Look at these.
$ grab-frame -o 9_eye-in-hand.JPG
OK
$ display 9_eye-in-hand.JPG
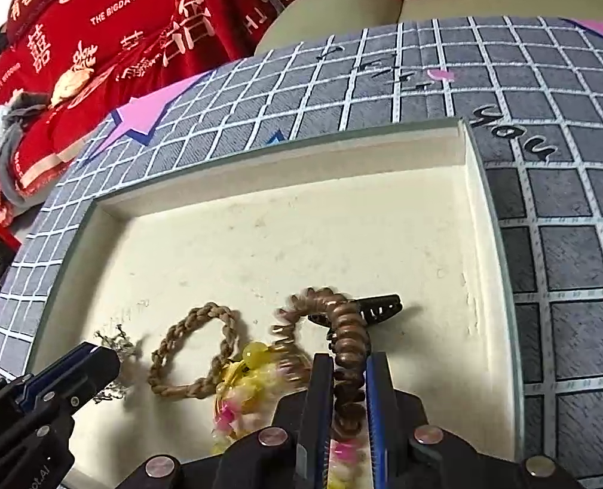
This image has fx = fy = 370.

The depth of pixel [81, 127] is 110 centimeters.
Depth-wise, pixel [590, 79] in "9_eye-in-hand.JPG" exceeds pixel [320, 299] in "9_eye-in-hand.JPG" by 7 centimeters.
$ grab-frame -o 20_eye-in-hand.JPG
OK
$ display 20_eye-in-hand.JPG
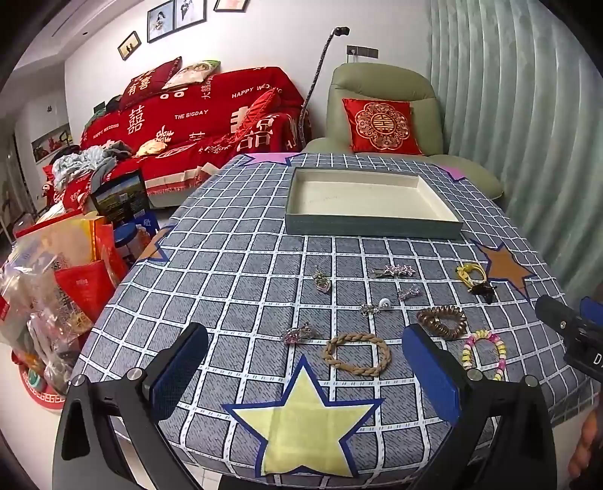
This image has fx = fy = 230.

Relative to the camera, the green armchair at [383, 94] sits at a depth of 115 centimeters.
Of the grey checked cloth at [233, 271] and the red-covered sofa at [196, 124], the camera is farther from the red-covered sofa.
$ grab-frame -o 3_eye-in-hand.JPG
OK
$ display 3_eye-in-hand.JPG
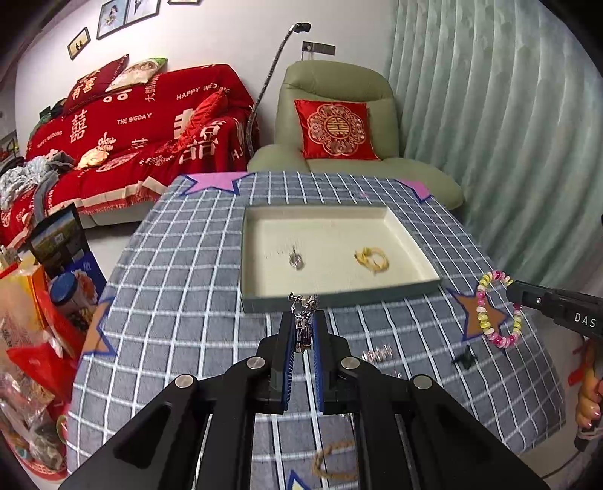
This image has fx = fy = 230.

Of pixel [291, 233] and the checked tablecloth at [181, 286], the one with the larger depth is pixel [291, 233].
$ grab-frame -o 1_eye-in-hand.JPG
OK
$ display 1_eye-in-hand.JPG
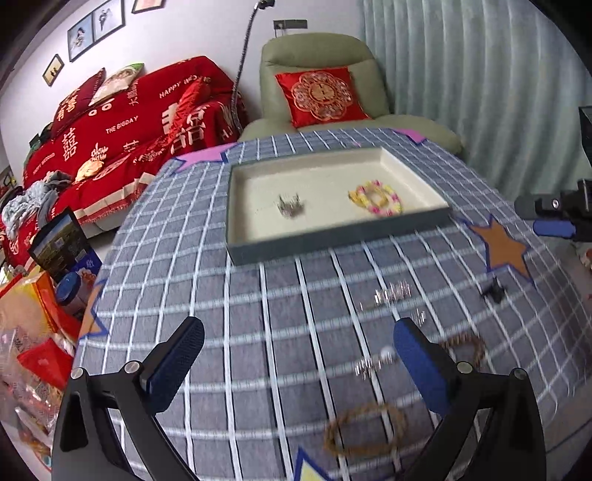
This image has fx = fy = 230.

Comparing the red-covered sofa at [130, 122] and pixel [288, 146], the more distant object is the red-covered sofa at [130, 122].
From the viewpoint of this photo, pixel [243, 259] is 24 centimeters away.
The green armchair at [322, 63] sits 100 centimeters from the camera.
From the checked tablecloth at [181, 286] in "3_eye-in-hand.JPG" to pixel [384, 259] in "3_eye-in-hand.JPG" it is 32 centimeters.
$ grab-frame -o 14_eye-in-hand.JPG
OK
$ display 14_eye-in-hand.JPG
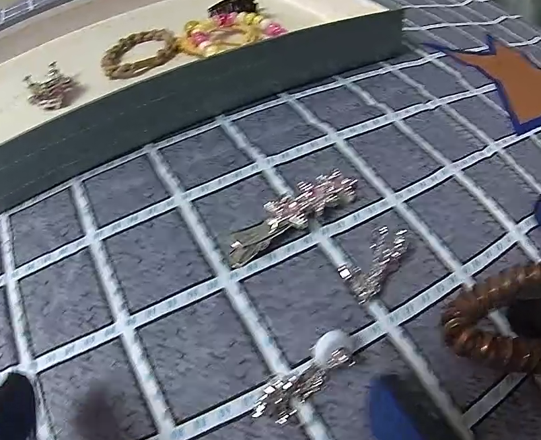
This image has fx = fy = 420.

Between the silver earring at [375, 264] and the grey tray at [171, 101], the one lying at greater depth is the grey tray.
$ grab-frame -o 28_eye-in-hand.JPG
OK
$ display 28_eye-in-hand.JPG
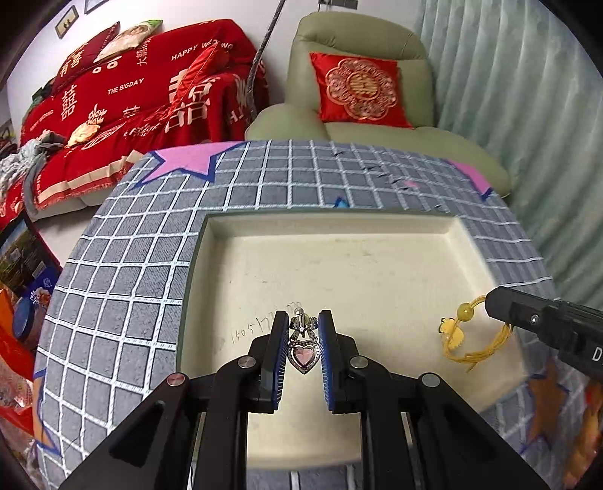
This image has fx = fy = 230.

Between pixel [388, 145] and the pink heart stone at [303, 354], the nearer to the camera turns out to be the pink heart stone at [303, 354].
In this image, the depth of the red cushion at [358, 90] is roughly 75 centimeters.
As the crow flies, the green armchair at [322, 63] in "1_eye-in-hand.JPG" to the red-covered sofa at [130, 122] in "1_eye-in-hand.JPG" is 137 centimeters.
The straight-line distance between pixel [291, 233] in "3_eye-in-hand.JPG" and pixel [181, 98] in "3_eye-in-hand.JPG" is 150 centimeters.
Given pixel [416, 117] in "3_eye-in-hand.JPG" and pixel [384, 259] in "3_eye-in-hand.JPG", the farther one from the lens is pixel [416, 117] in "3_eye-in-hand.JPG".
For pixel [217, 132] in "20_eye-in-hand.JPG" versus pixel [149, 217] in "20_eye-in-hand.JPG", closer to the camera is pixel [149, 217] in "20_eye-in-hand.JPG".
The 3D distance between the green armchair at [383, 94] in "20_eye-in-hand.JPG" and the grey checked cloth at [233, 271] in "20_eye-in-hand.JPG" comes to 147 centimeters.
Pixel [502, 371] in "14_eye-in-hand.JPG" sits 11 centimeters from the camera.
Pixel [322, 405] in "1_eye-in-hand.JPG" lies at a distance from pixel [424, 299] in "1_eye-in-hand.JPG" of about 14 centimeters.
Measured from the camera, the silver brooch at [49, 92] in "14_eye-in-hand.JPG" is 22 centimeters away.
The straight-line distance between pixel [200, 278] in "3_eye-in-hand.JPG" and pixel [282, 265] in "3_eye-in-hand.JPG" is 12 centimeters.
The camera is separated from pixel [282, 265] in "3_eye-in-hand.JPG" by 35 centimeters.
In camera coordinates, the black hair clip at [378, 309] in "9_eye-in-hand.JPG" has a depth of 15 centimeters.
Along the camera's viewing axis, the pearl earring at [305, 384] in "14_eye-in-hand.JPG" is 12 centimeters out.
